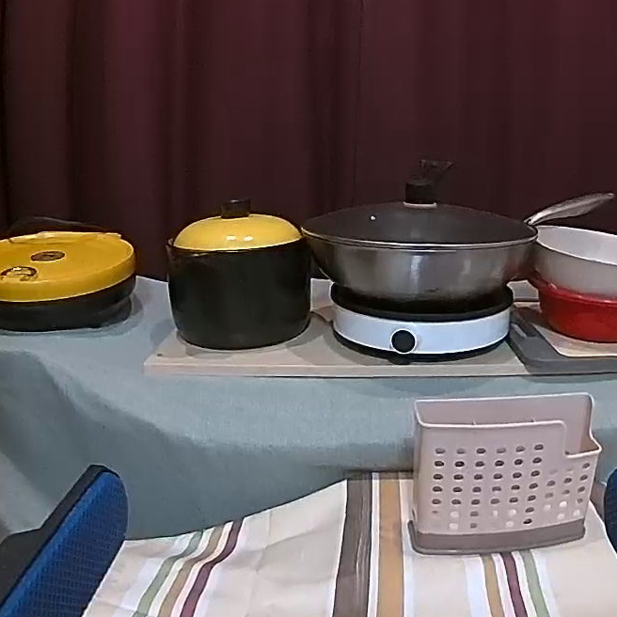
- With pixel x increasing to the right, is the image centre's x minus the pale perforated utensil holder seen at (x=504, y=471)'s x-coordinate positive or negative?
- negative
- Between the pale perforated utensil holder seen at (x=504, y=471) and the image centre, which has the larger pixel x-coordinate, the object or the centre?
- the object
